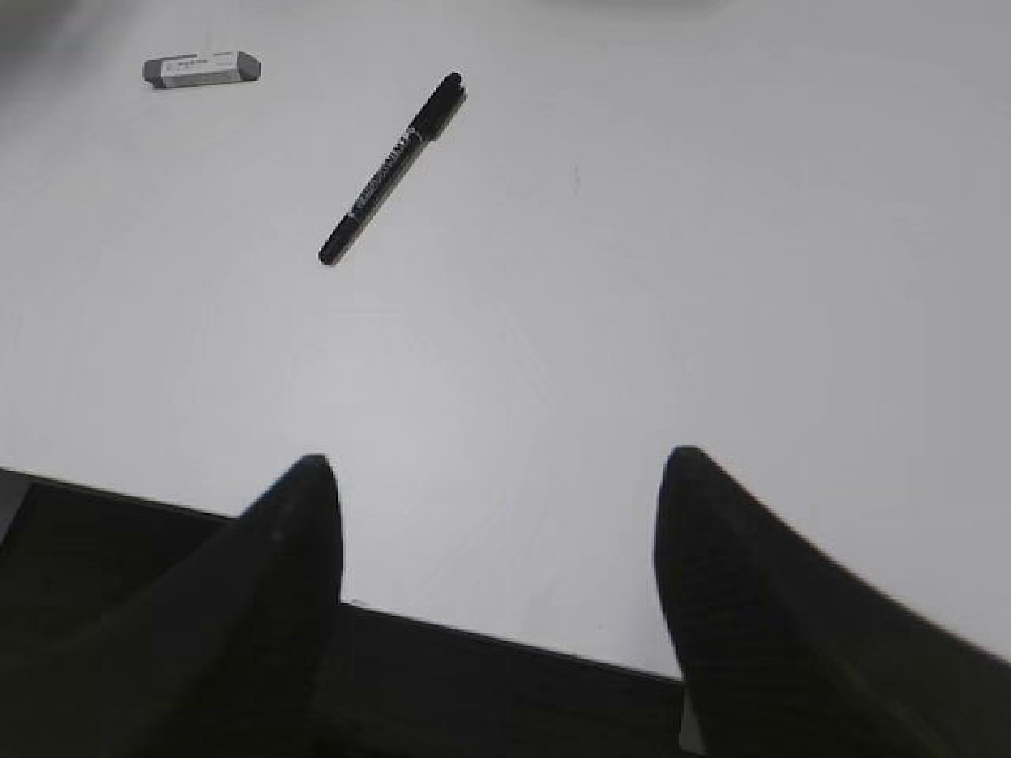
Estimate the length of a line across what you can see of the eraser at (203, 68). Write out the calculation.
True size ≈ 6.5 cm
Opposite edges: (142, 74), (259, 64)
Size in pixels = sqrt((259 - 142)^2 + (74 - 64)^2) = 117 px
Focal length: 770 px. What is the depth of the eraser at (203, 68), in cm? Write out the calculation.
Distance = focal length * true size / size in pixels = 770 * 6.5 / 117 = 42.8 cm
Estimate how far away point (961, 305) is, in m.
0.36
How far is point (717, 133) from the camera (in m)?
0.42
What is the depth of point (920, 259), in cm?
37.4
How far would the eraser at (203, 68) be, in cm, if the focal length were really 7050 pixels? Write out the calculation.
Distance = focal length * true size / size in pixels = 7050 * 6.5 / 117 = 391.7 cm
